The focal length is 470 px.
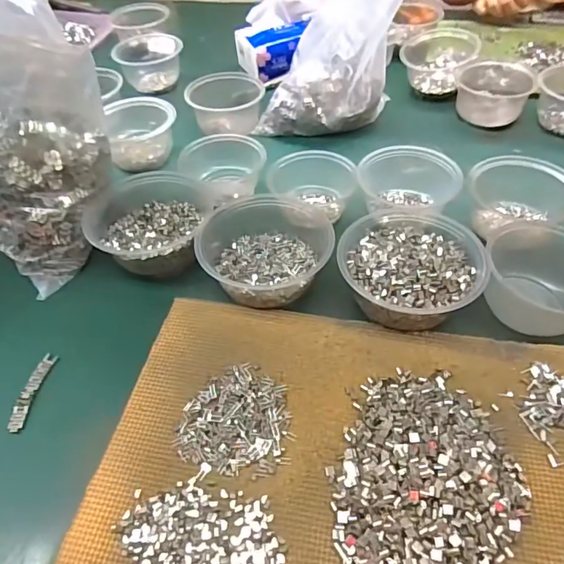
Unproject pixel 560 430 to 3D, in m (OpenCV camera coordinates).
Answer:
(0.220, 0.117, 0.372)

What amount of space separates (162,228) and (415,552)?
0.41 metres

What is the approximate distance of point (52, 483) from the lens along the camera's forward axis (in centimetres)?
45.5

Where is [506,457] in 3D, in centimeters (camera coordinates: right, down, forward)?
(17.0, 13.3, 35.7)

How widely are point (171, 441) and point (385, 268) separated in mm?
238

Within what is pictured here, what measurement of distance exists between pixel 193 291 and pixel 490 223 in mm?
346

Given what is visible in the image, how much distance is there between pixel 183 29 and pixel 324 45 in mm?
445

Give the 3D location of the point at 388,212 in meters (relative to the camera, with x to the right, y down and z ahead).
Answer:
(0.127, -0.083, 0.558)

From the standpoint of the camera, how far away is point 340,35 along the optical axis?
23.34 inches

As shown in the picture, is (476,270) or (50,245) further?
(50,245)

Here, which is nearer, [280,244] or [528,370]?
[528,370]

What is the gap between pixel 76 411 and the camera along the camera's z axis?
0.49 metres

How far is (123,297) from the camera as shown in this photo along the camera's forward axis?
544mm

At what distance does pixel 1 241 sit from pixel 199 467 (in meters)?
0.32

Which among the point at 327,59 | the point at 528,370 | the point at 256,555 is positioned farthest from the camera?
the point at 327,59

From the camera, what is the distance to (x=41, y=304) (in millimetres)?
502

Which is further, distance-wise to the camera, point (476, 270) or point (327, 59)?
point (327, 59)

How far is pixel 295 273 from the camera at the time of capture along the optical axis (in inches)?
18.39

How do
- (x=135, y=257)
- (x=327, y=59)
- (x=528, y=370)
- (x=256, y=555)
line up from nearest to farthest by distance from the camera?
(x=256, y=555) → (x=528, y=370) → (x=135, y=257) → (x=327, y=59)

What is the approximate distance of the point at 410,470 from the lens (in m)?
0.34

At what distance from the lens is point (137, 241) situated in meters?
0.52

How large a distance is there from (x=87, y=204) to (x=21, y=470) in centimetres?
26.9

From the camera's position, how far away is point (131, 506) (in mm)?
345
